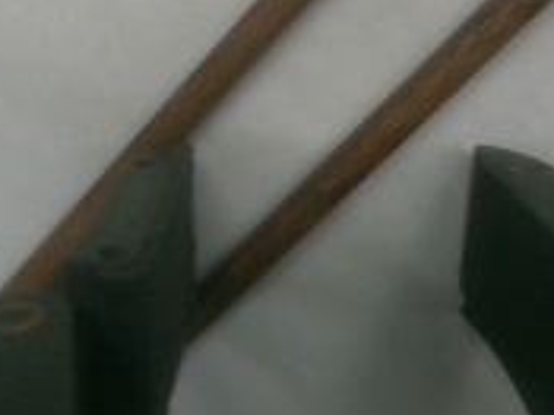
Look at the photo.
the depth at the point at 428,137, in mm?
Its depth is about 109 mm.

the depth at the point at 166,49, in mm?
Its depth is about 106 mm.

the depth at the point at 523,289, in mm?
Its depth is about 79 mm.

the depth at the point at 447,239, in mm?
Its depth is about 111 mm.

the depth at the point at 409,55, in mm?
Its depth is about 107 mm.

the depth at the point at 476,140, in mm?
Its depth is about 109 mm.

